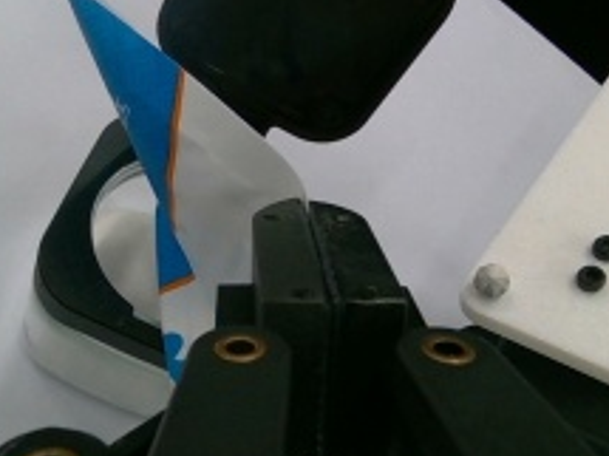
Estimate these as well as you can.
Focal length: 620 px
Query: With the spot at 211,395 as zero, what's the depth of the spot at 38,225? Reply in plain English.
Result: By about 18.1 cm.
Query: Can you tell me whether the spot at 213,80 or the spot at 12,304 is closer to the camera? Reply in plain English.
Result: The spot at 213,80, by the look of it.
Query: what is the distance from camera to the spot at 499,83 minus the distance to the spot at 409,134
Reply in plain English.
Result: I'd say 6.3 cm.
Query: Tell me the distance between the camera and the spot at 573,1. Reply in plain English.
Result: Roughly 71.9 cm from the viewpoint.
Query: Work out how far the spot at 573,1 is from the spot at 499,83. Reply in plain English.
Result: Somewhere around 36.4 cm.
